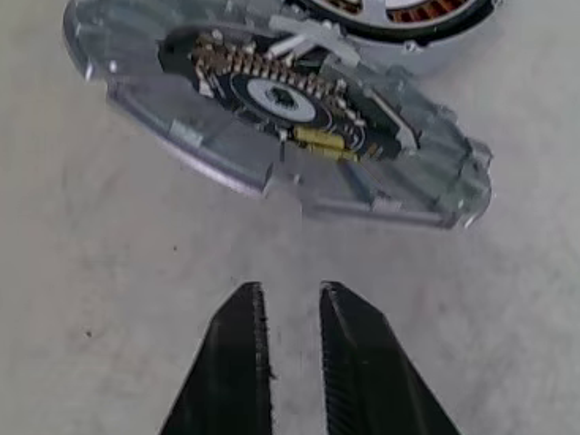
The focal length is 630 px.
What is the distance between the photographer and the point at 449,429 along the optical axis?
0.07 metres

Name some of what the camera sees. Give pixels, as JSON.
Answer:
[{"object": "lid", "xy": [271, 109]}]

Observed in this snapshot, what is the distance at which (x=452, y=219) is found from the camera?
5.96 inches

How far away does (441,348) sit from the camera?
0.19 meters

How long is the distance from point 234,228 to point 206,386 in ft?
0.34

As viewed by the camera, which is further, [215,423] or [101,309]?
[101,309]

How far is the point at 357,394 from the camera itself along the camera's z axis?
0.250 feet

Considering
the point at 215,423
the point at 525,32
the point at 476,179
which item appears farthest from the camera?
the point at 525,32

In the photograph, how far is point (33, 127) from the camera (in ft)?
0.56

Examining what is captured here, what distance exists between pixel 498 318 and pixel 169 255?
0.10 m

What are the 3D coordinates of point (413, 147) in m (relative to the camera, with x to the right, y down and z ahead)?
(0.029, -0.017, 0.153)

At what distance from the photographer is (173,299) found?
0.554ft

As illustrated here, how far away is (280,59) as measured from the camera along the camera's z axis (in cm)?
15.5

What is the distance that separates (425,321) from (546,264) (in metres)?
0.04

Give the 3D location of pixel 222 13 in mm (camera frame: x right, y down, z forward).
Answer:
(-17, -51, 154)

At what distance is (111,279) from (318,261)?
5.9 centimetres

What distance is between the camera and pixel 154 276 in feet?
0.56
